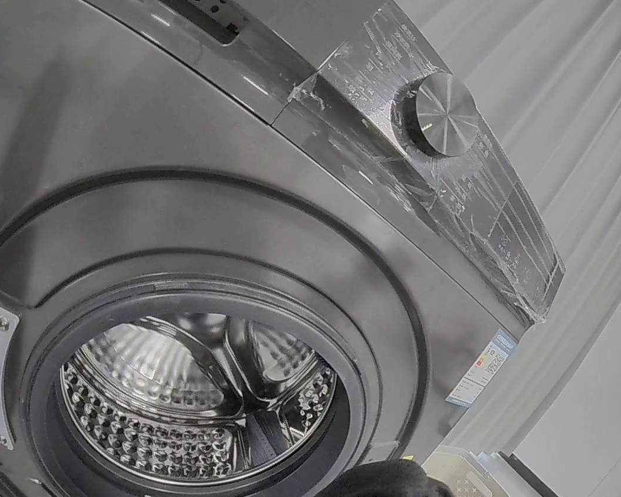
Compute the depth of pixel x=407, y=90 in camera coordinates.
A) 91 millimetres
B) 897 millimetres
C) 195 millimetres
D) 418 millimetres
C

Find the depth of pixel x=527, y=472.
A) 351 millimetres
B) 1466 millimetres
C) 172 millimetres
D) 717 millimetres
B

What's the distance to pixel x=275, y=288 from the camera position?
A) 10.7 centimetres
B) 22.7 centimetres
B

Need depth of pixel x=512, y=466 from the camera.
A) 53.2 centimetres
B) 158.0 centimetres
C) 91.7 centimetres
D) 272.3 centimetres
B

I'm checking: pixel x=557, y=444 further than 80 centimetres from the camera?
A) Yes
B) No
A

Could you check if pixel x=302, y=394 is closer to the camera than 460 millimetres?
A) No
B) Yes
A

